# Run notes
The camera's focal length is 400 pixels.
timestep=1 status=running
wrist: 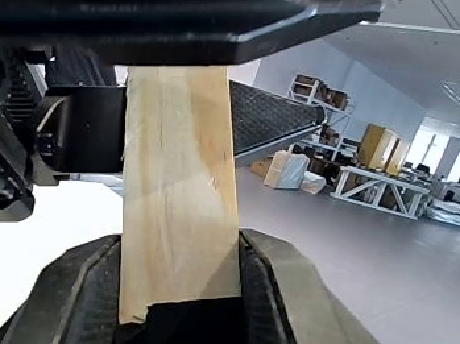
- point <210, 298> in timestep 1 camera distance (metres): 0.091
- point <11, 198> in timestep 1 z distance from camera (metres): 0.100
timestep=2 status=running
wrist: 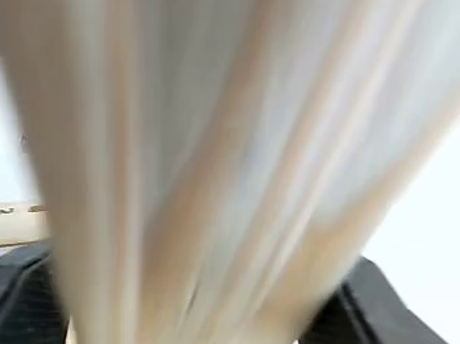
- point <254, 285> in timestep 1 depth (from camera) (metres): 0.081
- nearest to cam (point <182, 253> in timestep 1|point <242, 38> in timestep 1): point <242, 38> in timestep 1
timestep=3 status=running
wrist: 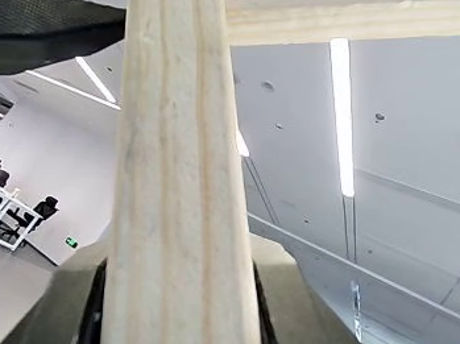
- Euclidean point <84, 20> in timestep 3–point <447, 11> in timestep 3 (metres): 0.121
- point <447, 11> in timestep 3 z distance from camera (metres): 0.154
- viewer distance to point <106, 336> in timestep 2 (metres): 0.064
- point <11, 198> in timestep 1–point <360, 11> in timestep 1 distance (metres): 0.091
